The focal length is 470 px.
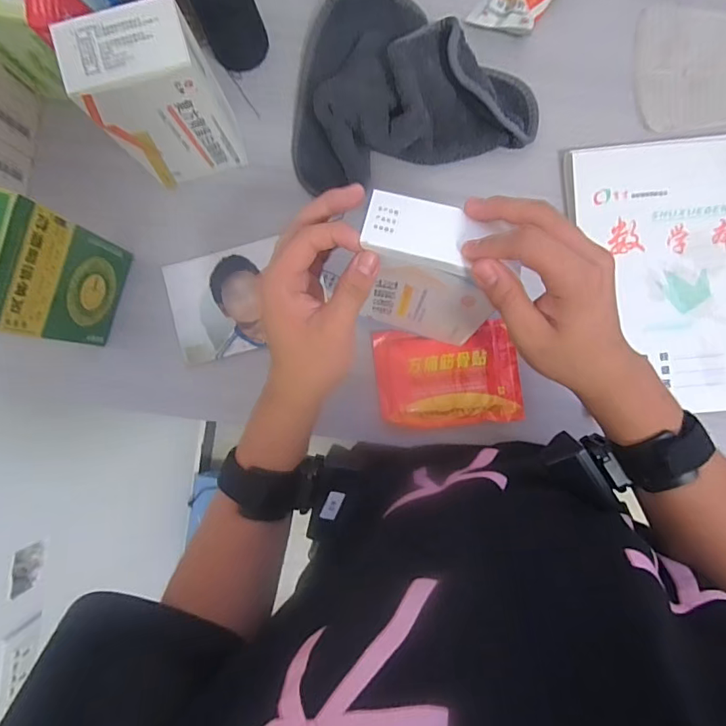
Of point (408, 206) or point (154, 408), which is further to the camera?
point (154, 408)

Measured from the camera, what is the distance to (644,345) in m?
0.441

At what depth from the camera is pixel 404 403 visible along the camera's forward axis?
449mm

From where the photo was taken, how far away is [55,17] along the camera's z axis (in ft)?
1.122

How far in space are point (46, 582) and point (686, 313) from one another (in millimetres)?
915

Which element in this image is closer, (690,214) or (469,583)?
(469,583)

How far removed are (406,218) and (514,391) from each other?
0.207 metres

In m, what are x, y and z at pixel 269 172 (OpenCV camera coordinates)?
(-0.091, -0.187, 0.468)

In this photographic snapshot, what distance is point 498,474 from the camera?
0.346 meters

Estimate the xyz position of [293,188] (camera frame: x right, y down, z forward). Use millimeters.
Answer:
(-68, -172, 471)

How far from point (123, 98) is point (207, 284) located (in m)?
0.168

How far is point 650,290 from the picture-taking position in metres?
0.442

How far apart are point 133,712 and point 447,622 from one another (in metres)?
0.193

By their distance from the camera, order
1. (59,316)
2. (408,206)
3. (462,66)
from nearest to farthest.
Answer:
(408,206), (59,316), (462,66)

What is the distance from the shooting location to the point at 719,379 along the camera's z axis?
432mm

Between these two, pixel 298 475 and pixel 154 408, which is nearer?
pixel 298 475

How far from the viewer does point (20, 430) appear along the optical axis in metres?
0.636

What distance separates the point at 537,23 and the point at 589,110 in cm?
9.7

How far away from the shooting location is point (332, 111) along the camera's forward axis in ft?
1.412

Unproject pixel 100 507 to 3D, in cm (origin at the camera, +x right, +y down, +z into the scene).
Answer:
(-44.1, 24.5, 79.3)

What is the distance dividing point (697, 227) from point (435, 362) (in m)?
0.280

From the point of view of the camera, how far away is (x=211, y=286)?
468mm

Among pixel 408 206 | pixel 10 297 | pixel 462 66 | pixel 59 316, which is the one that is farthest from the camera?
pixel 462 66
